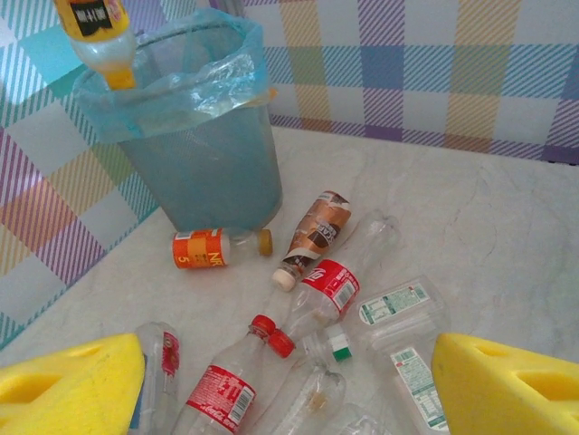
Input: Which is closer to the camera if you compare the point at [107, 99] and the bin at [204, 171]?
1) the point at [107, 99]
2) the bin at [204, 171]
Output: 1) the point at [107, 99]
Input: What is the depth value of the point at [176, 278]?
1) 104 cm
2) 57 cm
Output: 2) 57 cm
Input: Guess how far the point at [379, 274] is from the lens.
1) 50 cm
2) 99 cm
Output: 1) 50 cm
